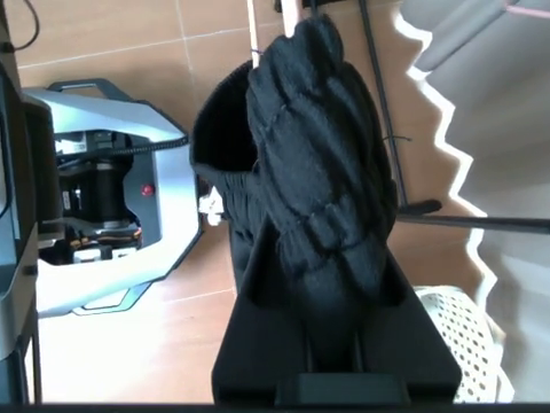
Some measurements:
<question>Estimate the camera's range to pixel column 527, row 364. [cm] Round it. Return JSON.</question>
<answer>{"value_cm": 115}</answer>
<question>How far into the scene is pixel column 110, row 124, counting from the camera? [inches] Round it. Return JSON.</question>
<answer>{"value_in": 37}</answer>
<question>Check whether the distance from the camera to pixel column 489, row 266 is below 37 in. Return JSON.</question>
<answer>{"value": false}</answer>
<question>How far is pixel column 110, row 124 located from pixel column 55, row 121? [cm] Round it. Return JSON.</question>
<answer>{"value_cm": 14}</answer>
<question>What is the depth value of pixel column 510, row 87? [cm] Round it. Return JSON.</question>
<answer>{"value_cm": 94}</answer>
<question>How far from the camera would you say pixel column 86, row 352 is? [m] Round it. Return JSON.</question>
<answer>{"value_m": 1.23}</answer>
